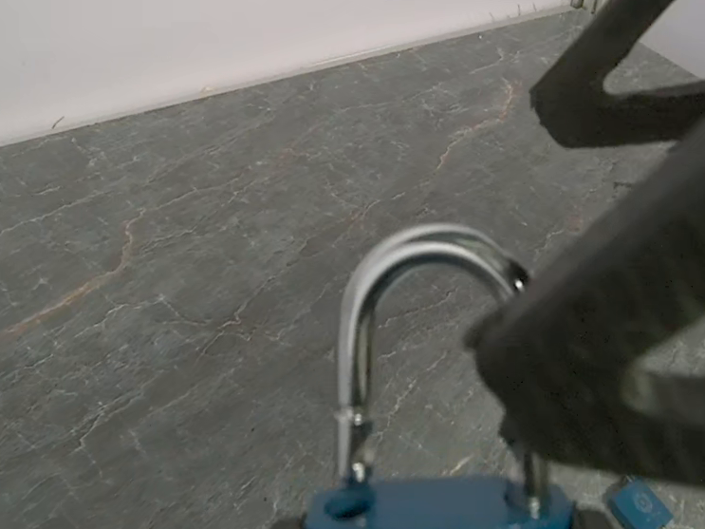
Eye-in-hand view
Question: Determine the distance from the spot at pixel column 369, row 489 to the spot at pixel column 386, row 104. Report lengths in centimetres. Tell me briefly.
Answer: 54.3 centimetres

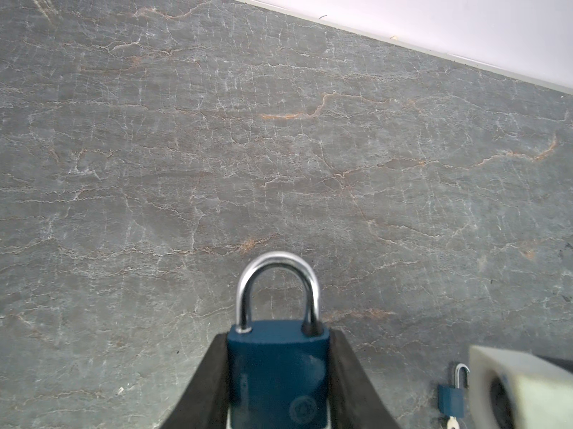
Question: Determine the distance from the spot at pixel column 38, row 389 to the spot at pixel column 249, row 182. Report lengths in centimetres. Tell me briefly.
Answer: 27.4 centimetres

